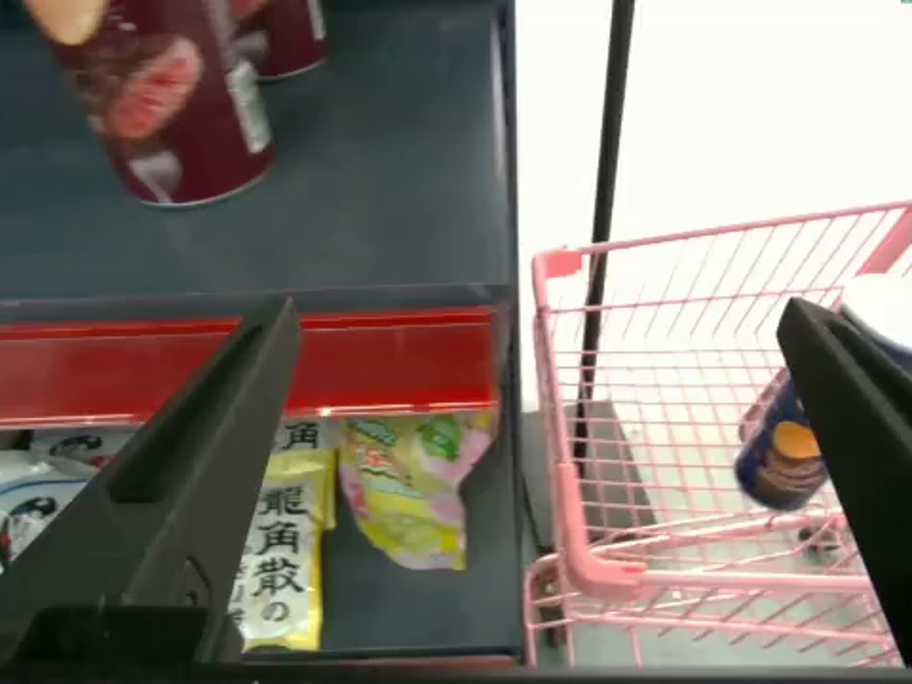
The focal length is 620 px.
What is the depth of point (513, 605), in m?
0.539
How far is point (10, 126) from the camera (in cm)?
30.8
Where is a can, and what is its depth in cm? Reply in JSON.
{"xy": [162, 78], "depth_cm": 21.4}
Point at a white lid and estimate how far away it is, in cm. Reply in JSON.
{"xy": [893, 306], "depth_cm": 39.1}
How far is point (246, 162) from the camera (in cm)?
25.3
